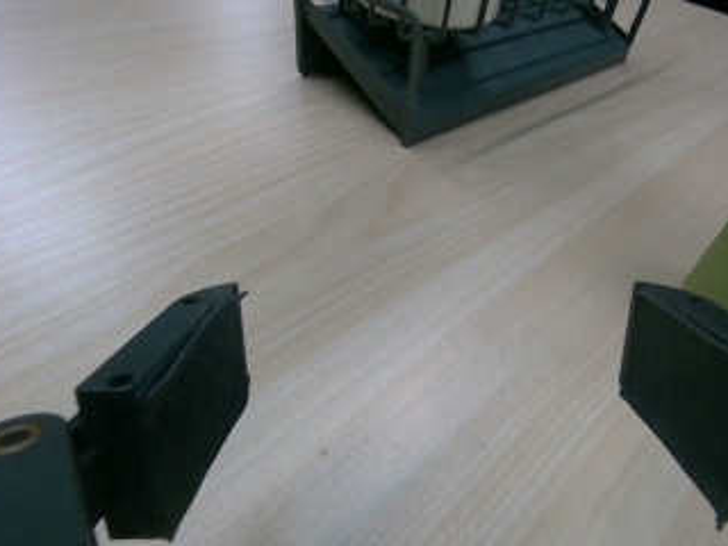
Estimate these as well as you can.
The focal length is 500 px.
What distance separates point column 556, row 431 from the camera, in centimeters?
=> 14.5 centimeters.
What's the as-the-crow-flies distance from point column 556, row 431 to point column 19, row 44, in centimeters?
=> 34.8 centimeters.
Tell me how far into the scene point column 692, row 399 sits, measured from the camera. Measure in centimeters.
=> 7.2 centimeters.
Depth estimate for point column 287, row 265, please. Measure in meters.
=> 0.185 meters.
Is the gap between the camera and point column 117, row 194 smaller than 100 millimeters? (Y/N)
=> N.
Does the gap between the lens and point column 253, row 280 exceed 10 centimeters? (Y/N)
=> Y.
